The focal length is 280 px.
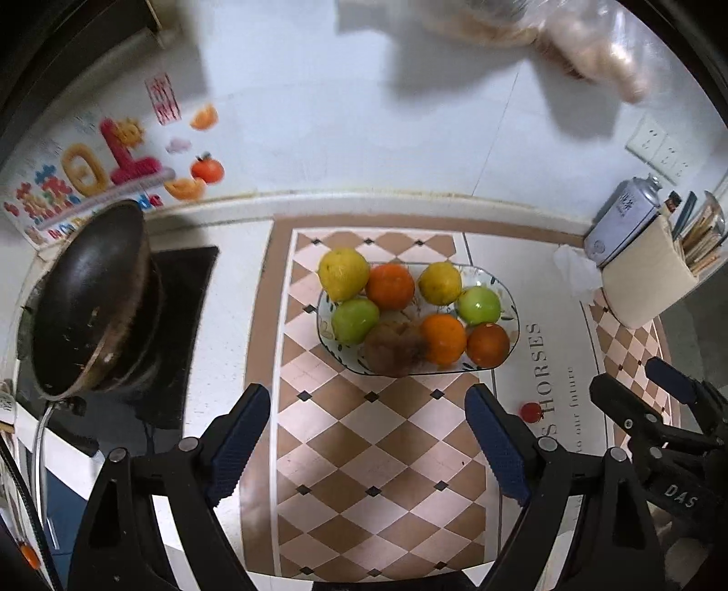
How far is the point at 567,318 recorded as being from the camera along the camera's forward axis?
38.7cm

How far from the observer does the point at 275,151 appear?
34.4cm

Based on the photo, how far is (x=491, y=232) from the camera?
457 millimetres

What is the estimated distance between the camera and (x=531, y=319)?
0.383m

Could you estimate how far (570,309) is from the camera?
39.5 cm

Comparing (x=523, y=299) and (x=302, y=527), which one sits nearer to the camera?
(x=302, y=527)

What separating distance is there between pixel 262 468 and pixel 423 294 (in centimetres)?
30.1

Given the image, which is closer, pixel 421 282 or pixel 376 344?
pixel 376 344

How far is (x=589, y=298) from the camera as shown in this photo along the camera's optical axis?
40.4cm

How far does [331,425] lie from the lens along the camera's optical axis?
0.311 m

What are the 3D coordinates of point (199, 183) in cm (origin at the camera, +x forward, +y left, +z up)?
(37.4, 28.2, 21.1)

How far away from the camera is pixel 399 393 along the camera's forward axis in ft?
1.088

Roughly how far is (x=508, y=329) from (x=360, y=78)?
382 mm

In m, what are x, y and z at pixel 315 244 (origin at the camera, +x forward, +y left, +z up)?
(0.427, 0.081, 0.101)

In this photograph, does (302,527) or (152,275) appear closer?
(302,527)

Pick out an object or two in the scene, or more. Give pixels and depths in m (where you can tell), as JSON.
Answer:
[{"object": "yellow pear", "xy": [342, 272], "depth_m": 0.313}, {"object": "black wok", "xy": [87, 300]}, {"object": "dark brownish apple", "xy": [394, 348], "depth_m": 0.282}, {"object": "patterned oval plate", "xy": [508, 313], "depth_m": 0.361}]

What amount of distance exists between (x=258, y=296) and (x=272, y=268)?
0.164 feet

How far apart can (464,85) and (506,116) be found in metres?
0.079
